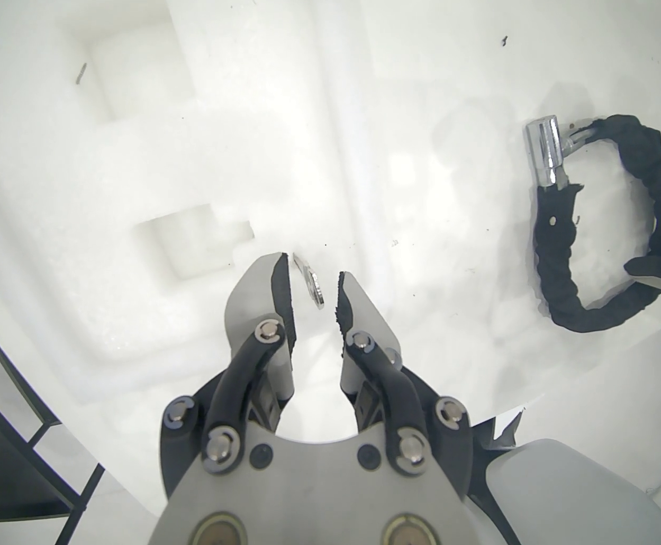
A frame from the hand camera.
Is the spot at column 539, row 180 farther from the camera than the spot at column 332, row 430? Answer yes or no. No.
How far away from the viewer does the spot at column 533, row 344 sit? 0.262 m.
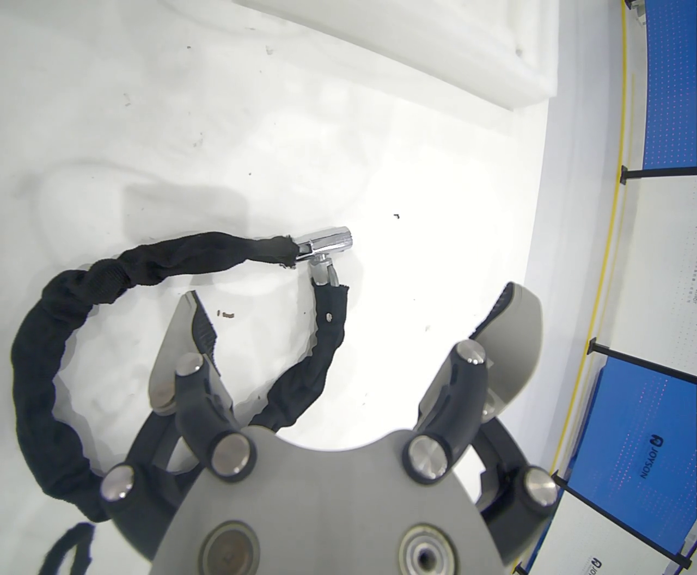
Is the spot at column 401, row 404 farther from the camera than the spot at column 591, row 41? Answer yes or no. No.
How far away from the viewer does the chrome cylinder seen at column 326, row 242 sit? 0.199 m.
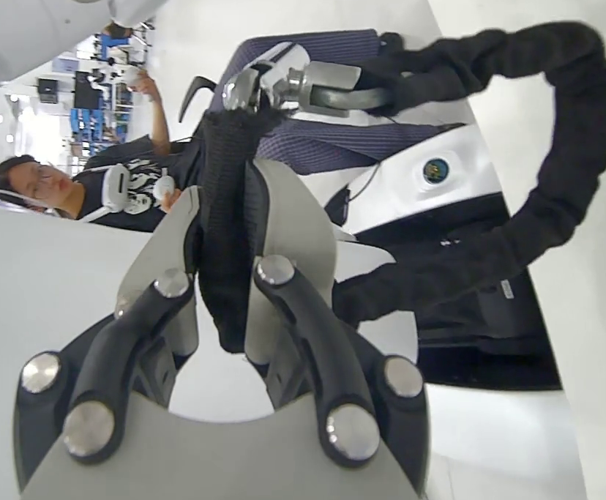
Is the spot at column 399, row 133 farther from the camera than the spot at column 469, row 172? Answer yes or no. Yes.
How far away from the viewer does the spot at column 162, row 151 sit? 1.257 m.
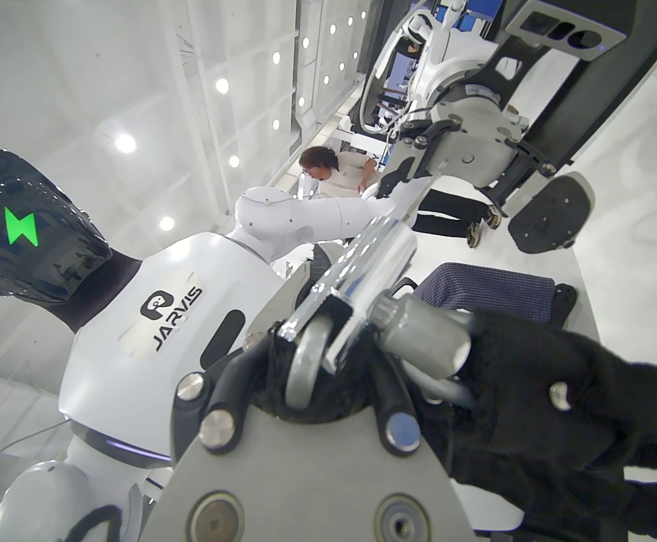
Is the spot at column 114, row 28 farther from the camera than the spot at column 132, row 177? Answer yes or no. No.
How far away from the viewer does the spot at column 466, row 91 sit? 0.197 m.
